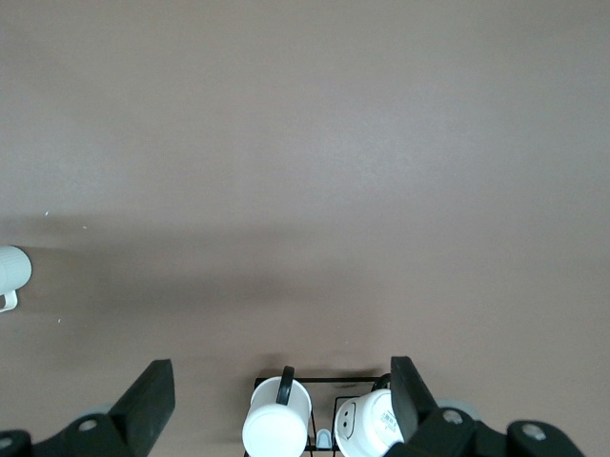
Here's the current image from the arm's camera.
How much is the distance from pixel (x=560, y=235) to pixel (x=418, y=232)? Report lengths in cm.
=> roughly 23.0cm
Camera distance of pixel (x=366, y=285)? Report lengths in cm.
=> roughly 60.9cm
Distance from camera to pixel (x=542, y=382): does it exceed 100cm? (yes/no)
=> no
